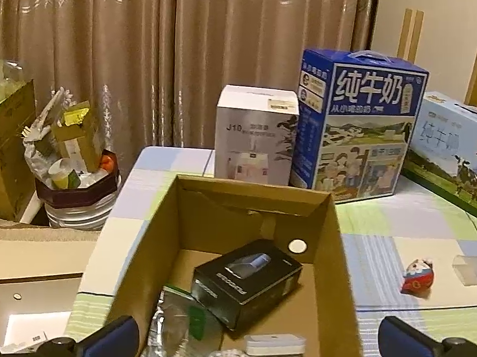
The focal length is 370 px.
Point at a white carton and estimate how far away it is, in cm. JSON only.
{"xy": [257, 138], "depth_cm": 59.8}
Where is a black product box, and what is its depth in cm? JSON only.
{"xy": [247, 285], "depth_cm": 42.8}
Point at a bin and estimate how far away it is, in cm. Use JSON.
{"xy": [77, 193], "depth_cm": 106.7}
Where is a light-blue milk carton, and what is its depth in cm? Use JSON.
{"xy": [465, 154], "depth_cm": 69.5}
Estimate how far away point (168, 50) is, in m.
1.403
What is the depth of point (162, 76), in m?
1.460
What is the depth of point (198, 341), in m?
0.374
